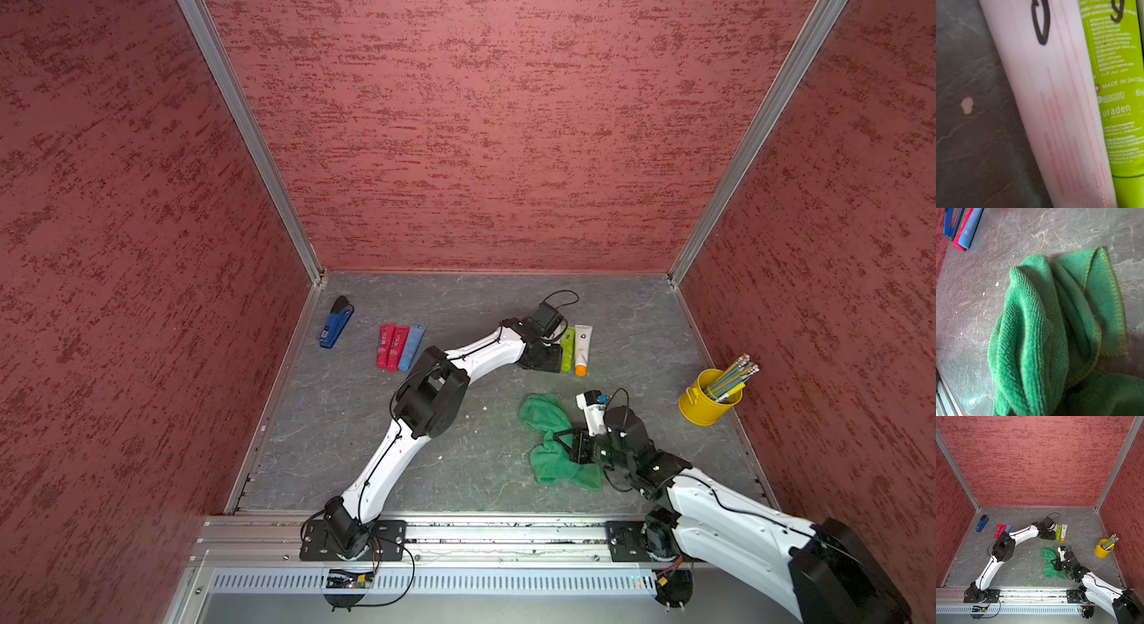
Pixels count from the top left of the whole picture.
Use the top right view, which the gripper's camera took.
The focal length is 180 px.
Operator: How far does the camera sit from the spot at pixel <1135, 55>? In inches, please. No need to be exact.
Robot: 4
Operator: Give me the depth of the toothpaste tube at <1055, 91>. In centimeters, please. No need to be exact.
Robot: 8
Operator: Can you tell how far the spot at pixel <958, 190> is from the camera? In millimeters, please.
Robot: 93
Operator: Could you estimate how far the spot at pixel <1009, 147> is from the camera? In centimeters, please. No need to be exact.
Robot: 10
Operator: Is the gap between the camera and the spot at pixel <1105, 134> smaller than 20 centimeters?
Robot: yes
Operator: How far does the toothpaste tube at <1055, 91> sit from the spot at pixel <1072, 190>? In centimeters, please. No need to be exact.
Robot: 4
